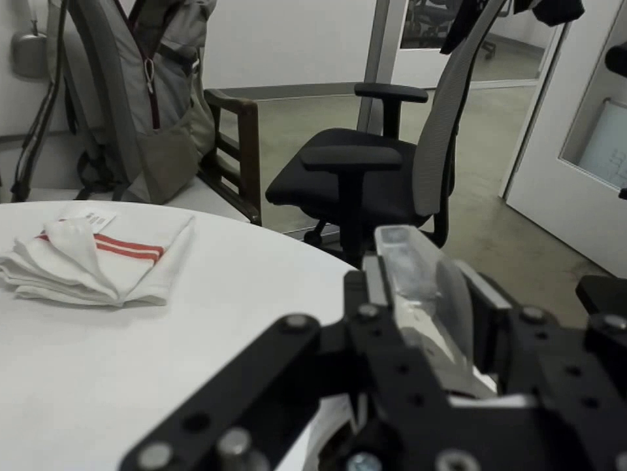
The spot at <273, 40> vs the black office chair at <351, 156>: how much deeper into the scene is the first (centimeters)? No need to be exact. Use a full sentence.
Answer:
The distance from the camera to the spot at <273, 40> exceeds that to the black office chair at <351, 156> by 180 centimeters.
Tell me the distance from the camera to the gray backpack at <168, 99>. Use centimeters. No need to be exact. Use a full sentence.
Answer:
The distance from the camera to the gray backpack at <168, 99> comes out to 97 centimeters.
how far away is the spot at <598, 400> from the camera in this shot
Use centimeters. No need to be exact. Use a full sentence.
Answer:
Looking through the camera, the spot at <598, 400> is about 9 centimeters away.
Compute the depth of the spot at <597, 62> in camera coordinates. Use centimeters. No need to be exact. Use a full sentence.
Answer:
The spot at <597, 62> has a depth from the camera of 215 centimeters.
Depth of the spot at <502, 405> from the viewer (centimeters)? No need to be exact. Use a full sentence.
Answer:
Relative to the camera, the spot at <502, 405> sits at a depth of 10 centimeters.
